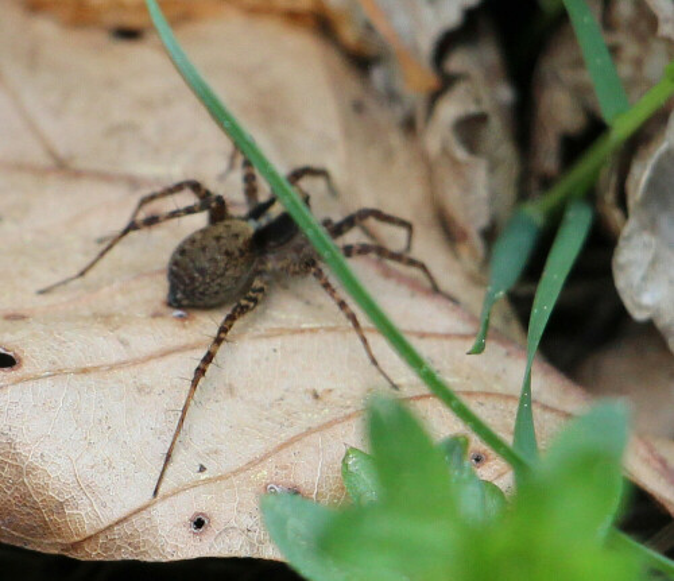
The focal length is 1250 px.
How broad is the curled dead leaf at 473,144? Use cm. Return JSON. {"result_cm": 0.5}
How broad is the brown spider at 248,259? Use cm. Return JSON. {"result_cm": 1.9}
